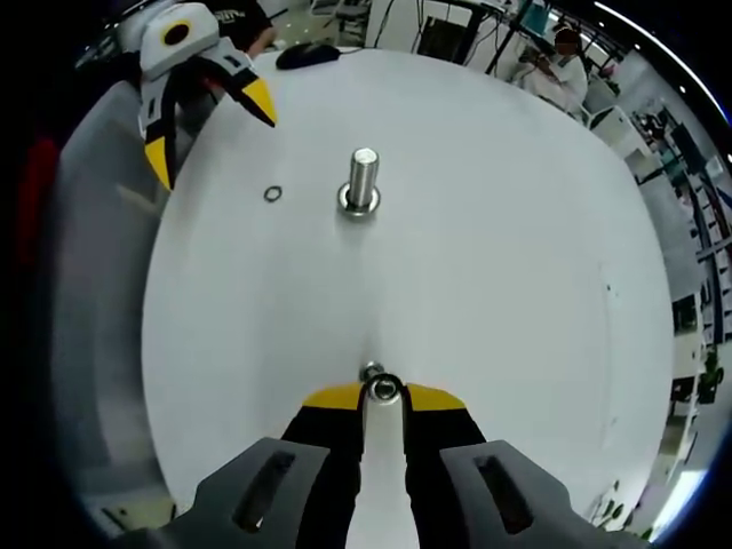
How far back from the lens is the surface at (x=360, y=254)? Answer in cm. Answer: 20.2 cm
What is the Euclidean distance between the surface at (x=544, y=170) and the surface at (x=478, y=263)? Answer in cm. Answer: 23.0 cm
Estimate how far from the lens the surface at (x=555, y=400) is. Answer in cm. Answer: 19.1 cm
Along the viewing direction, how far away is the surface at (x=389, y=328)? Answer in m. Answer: 0.190 m
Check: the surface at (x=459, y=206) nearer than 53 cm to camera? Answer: Yes
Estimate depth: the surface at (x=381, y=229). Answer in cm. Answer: 21.1 cm
